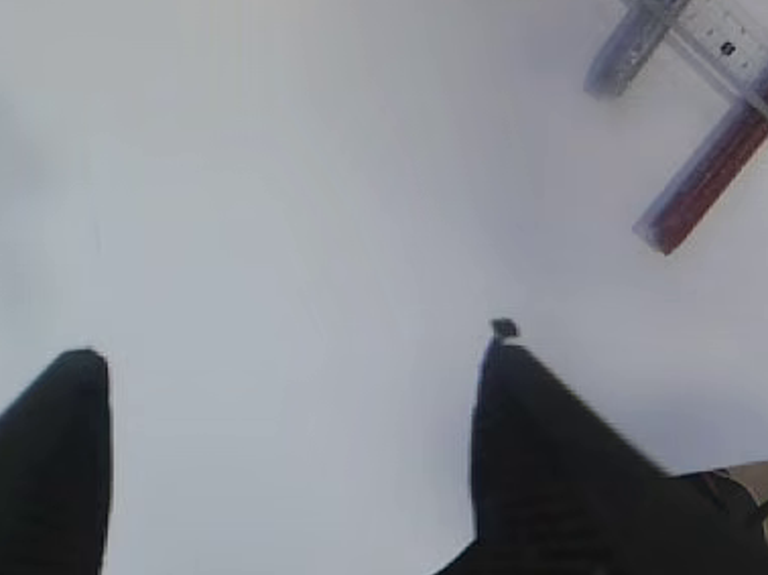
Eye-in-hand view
If the image is split into two equal columns numbered 0 and 1 from the right, which holds the silver glue tube, column 0 or column 1?
Column 0
If only the right half of the picture were blacked out, would the silver glue tube be mostly blacked out too?
Yes
